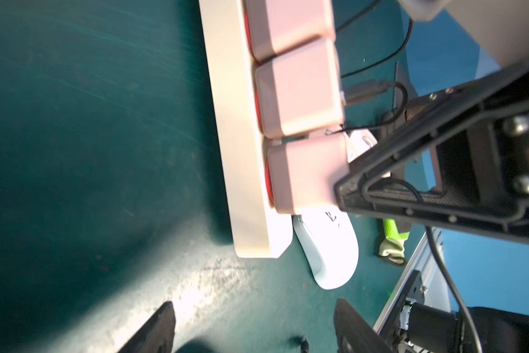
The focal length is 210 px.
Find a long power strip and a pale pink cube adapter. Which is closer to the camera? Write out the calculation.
Long power strip: at (261, 228), depth ≈ 13.2 cm
Pale pink cube adapter: at (290, 8), depth ≈ 10.4 cm
Depths: 10.4 < 13.2
Closer to the camera: pale pink cube adapter
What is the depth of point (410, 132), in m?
0.093
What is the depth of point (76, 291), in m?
0.107
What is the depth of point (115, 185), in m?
0.118
